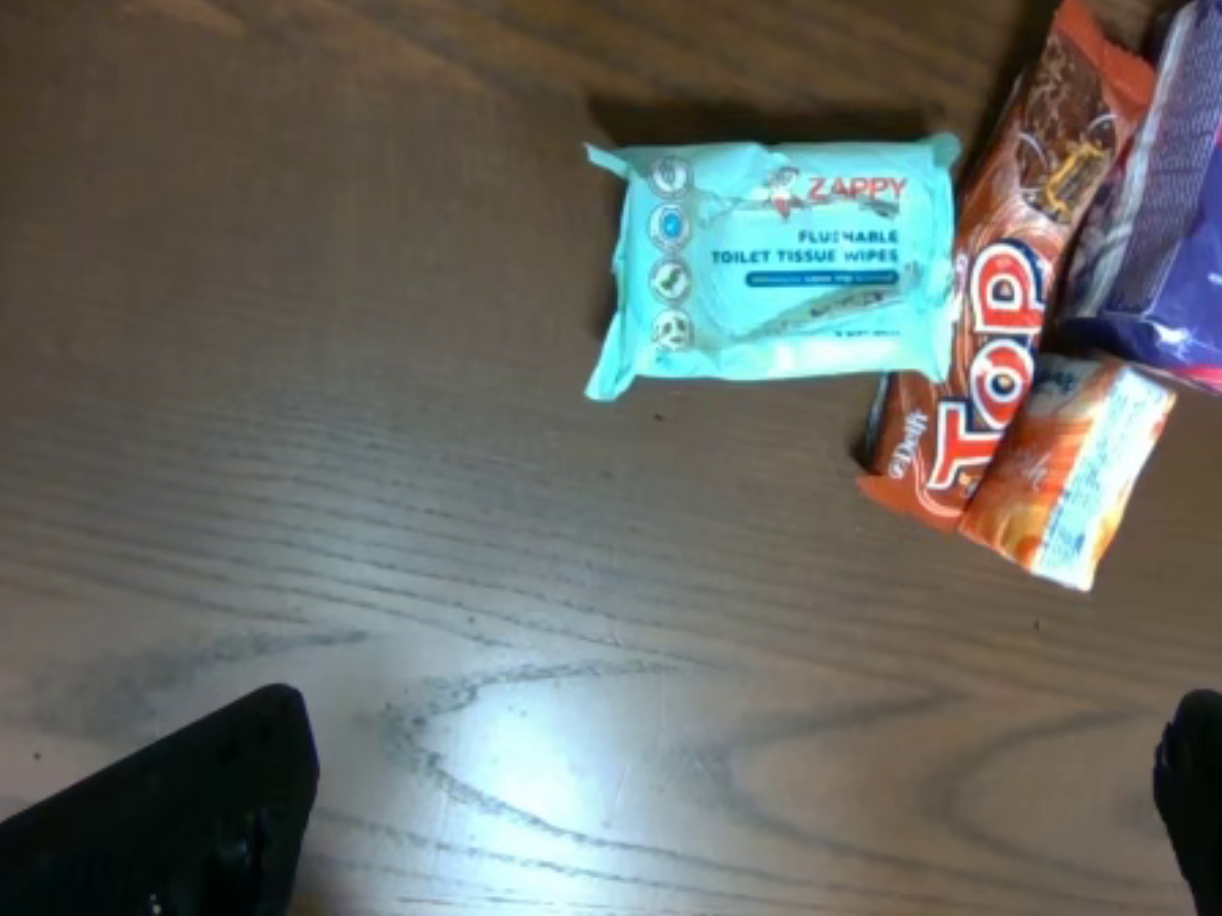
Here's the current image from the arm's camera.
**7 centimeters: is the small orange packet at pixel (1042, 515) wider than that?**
No.

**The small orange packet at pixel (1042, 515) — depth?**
28.7 centimeters.

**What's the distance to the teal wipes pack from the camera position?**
27.5 centimeters.

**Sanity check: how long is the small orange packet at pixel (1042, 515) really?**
7.2 centimeters.

